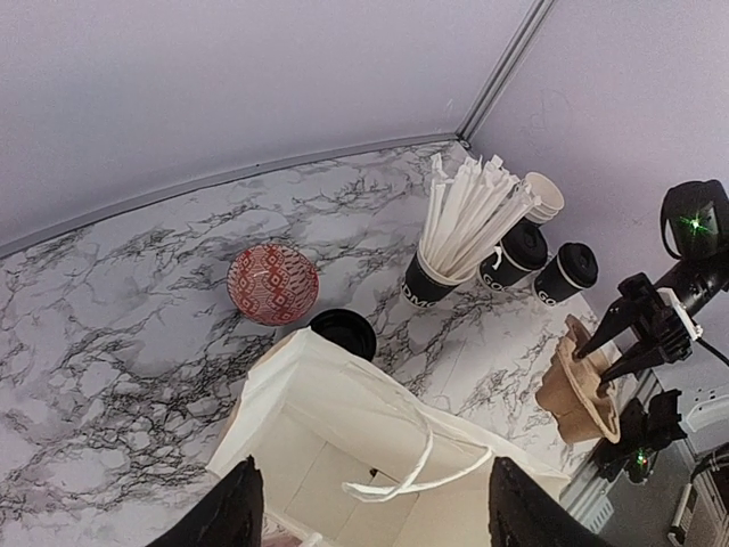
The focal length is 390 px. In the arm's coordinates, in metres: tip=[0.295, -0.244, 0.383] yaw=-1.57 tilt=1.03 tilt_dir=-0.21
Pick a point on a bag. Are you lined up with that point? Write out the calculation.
Bag: pixel (366, 466)
Spot straight below the gripper: (274, 492)
Gap right in the picture ≈ 0.111 m
Gap up in the picture ≈ 0.037 m
Picture right, in the arm's axes = (cos(yaw), sin(yaw)) = (cos(-1.57), sin(-1.57)) = (0.001, -1.000)
Picture up, in the arm's axes = (-sin(yaw), cos(yaw)) = (1.000, 0.001)
Move = gap right * picture right + gap up * picture up = 0.111 * (0.001, -1.000) + 0.037 * (1.000, 0.001) = (0.037, -0.111) m
Goal = tip + move = (0.295, -0.244) + (0.037, -0.111) = (0.332, -0.355) m
Length of the move = sqrt(0.037^2 + (-0.111)^2) = 0.117 m
Lined up (within 0.02 m)? 0.117 >= 0.02, so no
